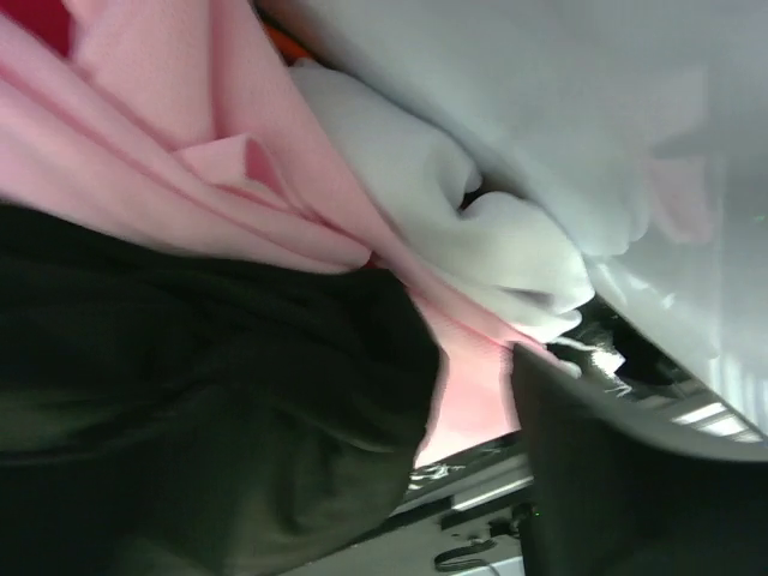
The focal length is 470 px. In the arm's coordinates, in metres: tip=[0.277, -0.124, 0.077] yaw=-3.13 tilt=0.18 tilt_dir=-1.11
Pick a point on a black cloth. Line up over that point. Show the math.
Black cloth: pixel (222, 413)
Spot straight below the gripper: (383, 354)
Error right in the picture ≈ -0.037 m
Error up in the picture ≈ 0.012 m (measured parallel to the ground, though from here the point appears below the landing spot)
Picture right, in the arm's axes = (cos(yaw), sin(yaw)) = (cos(-3.13), sin(-3.13)) = (-1.000, -0.012)
Picture up, in the arm's axes = (-sin(yaw), cos(yaw)) = (0.012, -1.000)
Move = error right × picture right + error up × picture up = -0.037 × (-1.000, -0.012) + 0.012 × (0.012, -1.000) = (0.037, -0.012) m
Goal = tip + move = (0.277, -0.124) + (0.037, -0.012) = (0.314, -0.136) m
Length of the move = √(0.037² + (-0.012)²) = 0.039 m
Lined up already (within 0.02 m)? 0.039 ≥ 0.02, so no
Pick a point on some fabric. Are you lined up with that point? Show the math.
Fabric: pixel (499, 251)
Spot straight below the gripper: (383, 354)
Error right in the picture ≈ 0.032 m
Error up in the picture ≈ 0.038 m
Picture right, in the arm's axes = (cos(yaw), sin(yaw)) = (cos(-3.13), sin(-3.13)) = (-1.000, -0.012)
Picture up, in the arm's axes = (-sin(yaw), cos(yaw)) = (0.012, -1.000)
Move = error right × picture right + error up × picture up = 0.032 × (-1.000, -0.012) + 0.038 × (0.012, -1.000) = (-0.032, -0.038) m
Goal = tip + move = (0.277, -0.124) + (-0.032, -0.038) = (0.245, -0.162) m
Length of the move = √((-0.032)² + (-0.038)²) = 0.050 m
Lined up (within 0.02 m)? 0.050 ≥ 0.02, so no
